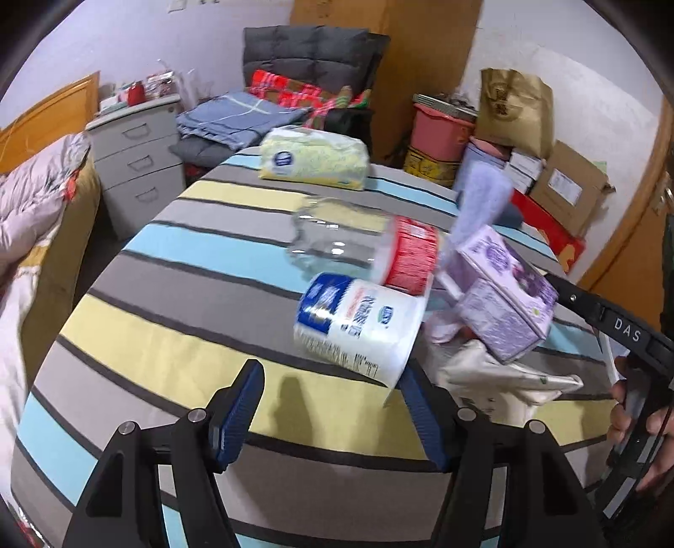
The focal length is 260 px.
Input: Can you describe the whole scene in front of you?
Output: I'm over a table with a striped cloth in grey, yellow and blue, holding several items: a white-and-blue tub, a clear container with a red label, a purple box and a yellow-green tissue pack. Behind it are a dark padded chair with folded fabric on it, a grey set of drawers, and a bed on the left. Boxes, a brown paper bag and buckets are piled up at the back right, and a person's hand is at the right edge, near a black arm marked DAS.
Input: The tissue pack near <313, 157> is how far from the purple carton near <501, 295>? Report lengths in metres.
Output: In the real scene, the purple carton near <501, 295> and the tissue pack near <313, 157> are separated by 0.251 m, point to point.
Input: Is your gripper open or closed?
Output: It's open.
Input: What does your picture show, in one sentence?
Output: It shows a gripper reaching toward a tub and other household items on a striped tablecloth in a cluttered bedroom.
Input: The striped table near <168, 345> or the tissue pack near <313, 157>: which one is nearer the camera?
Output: Between the striped table near <168, 345> and the tissue pack near <313, 157>, the one closer to the camera is the striped table.
